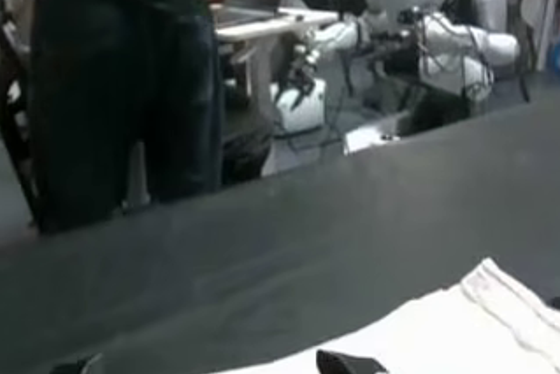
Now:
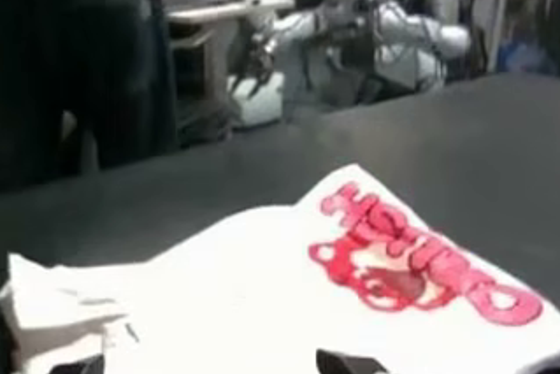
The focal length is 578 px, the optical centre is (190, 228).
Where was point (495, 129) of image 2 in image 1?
[547, 159]
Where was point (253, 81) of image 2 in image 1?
[296, 92]
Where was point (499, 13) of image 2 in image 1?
[549, 9]
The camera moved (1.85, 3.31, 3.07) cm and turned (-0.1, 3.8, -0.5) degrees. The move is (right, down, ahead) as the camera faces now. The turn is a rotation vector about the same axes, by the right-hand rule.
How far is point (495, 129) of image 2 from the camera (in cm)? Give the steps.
In image 1: (547, 159)
Lens distortion: small
Without the rotation = (547, 159) rotated by (0.1, -3.8, 0.5) degrees = (497, 163)
Parallax in y = 163 - 129 = 34 px
Pixels from centre = 163 - 228 = -65 px
Depth = (focal length · move down - pixels from centre · move ahead) / parallax = (578 · 3.31 - (-65) · 3.07) / 34 = (1913.18 - (-199.55)) / 34 = 2112.73 / 34 = 62.1 cm
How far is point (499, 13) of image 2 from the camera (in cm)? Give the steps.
In image 1: (549, 9)
Lens distortion: small
Without the rotation = (549, 9) rotated by (0.1, -3.8, 0.5) degrees = (500, 19)
Parallax in y = 19 - 13 = 6 px, too small to triangulate
Depth by eye ≈ 353.7 cm
